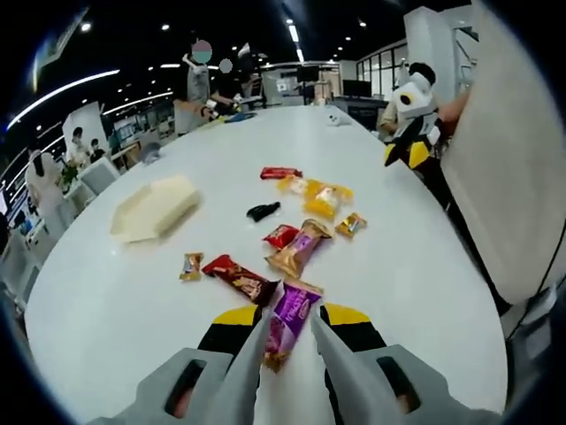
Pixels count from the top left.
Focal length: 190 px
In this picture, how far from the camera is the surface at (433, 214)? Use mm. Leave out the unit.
241
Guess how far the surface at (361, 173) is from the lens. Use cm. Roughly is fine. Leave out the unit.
36
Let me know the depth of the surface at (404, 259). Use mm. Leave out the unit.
187
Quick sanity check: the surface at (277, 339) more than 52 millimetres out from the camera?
Yes.
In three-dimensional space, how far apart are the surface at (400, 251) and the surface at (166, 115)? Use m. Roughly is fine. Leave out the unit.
5.93
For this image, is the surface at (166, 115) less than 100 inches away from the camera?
No.
